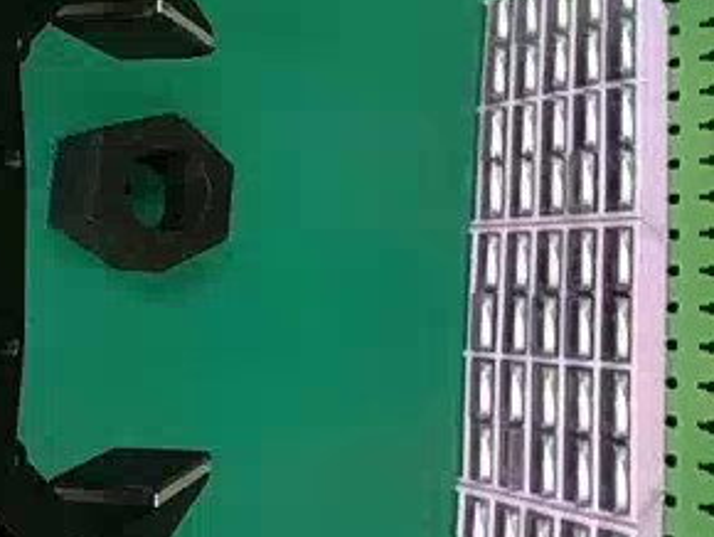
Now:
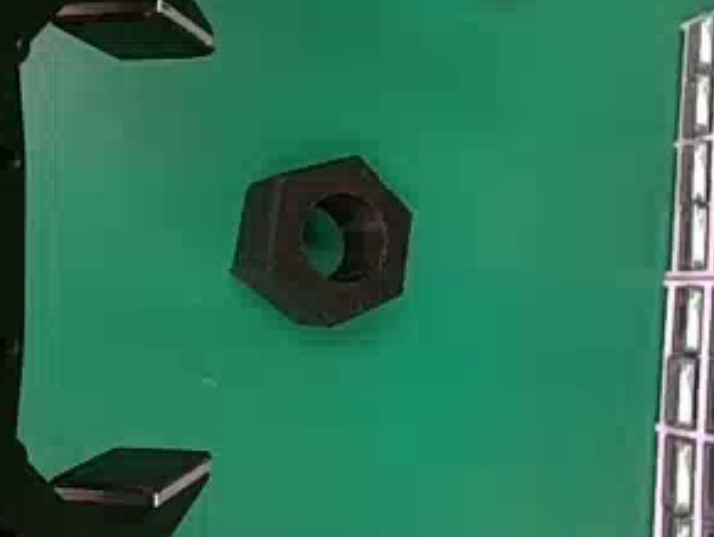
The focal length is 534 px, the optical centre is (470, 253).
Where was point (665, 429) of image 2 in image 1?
[471, 354]
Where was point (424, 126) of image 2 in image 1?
[241, 85]
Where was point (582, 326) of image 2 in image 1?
[397, 268]
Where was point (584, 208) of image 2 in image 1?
[397, 164]
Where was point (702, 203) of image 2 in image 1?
[499, 161]
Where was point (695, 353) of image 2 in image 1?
[493, 289]
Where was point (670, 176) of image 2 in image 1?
[474, 136]
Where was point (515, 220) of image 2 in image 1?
[333, 174]
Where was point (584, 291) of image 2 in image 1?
[399, 238]
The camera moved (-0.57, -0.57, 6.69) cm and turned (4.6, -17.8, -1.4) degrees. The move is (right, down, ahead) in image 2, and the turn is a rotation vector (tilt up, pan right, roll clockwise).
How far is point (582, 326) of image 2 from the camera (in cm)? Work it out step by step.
In image 1: (397, 268)
Lens distortion: small
Without the rotation = (397, 268) rotated by (-4.6, 17.8, 1.4) degrees = (564, 312)
Disparity in x = 564 − 582 = -18 px
Pixels from centre = 564 − 470 = 94 px
Depth = (focal length × move right − pixels from centre × move ahead) ÷ disparity = (534 × (-0.57) − 94 × 6.69) ÷ (-18) = (-304.38 − 628.86) ÷ (-18) = -933.24 ÷ (-18) = 51.8 cm
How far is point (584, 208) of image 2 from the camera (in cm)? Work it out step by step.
In image 1: (397, 164)
Lens distortion: small
Without the rotation = (397, 164) rotated by (-4.6, 17.8, 1.4) degrees = (566, 208)
Disparity in x = 566 − 584 = -18 px
Pixels from centre = 566 − 470 = 96 px
Depth = (focal length × move right − pixels from centre × move ahead) ÷ disparity = (534 × (-0.57) − 96 × 6.69) ÷ (-18) = (-304.38 − 642.24) ÷ (-18) = -946.62 ÷ (-18) = 52.6 cm
